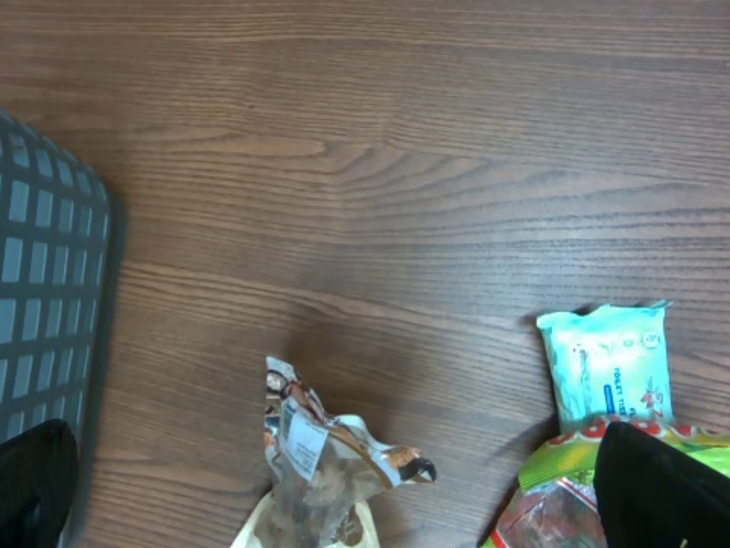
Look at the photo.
The left-right offset of the teal packet with respect to the end effector is 18.3 cm to the right.
Along the gripper's pointing direction, the teal packet lies ahead of the fingertips by 20.1 cm.
